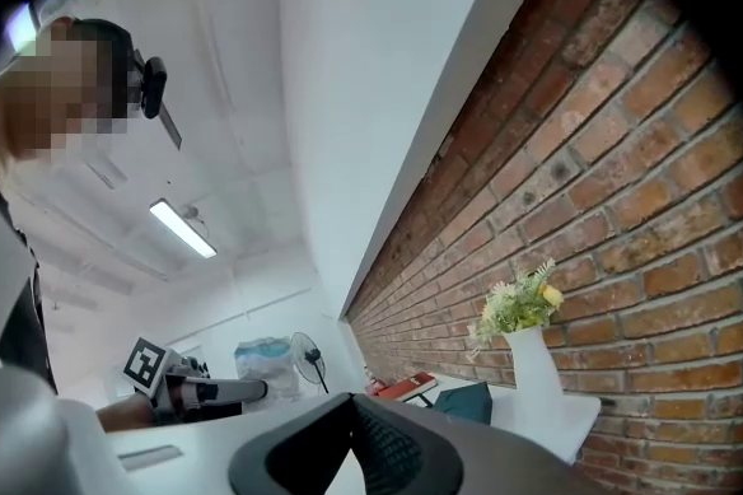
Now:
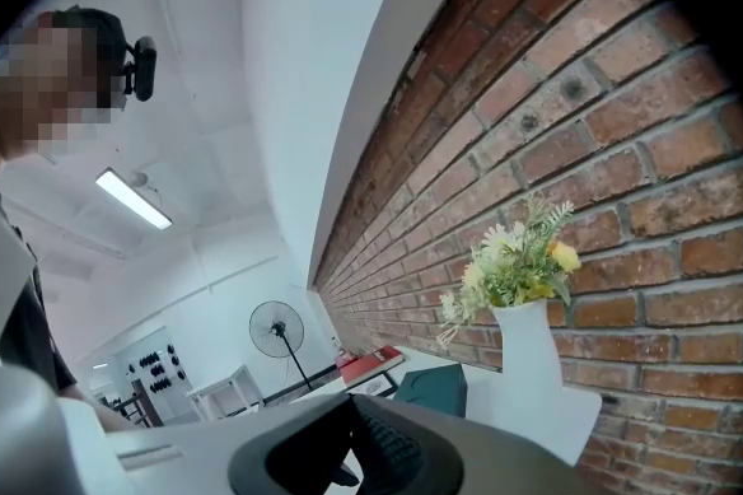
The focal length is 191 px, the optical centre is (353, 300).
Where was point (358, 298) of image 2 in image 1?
[392, 329]
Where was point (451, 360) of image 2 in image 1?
[477, 381]
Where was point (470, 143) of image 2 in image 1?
[487, 211]
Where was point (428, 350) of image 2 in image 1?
[458, 375]
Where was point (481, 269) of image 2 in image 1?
[493, 307]
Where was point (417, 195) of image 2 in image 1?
[448, 247]
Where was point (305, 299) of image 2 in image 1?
[337, 330]
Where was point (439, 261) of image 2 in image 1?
[466, 298]
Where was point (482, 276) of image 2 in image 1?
[494, 312]
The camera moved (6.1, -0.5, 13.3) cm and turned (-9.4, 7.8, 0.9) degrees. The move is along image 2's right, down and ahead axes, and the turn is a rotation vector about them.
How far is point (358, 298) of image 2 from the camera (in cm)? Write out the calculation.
Same point in image 1: (392, 329)
Lens distortion: small
Without the rotation = (392, 329) rotated by (9.4, -7.8, -0.9) degrees = (365, 297)
Shift in x = 365 − 358 = 7 px, too small to triangulate
Depth by eye ≈ 120.9 cm
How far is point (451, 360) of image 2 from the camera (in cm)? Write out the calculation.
Same point in image 1: (477, 381)
Lens distortion: too large to triangulate
Depth by eye ≈ 57.3 cm
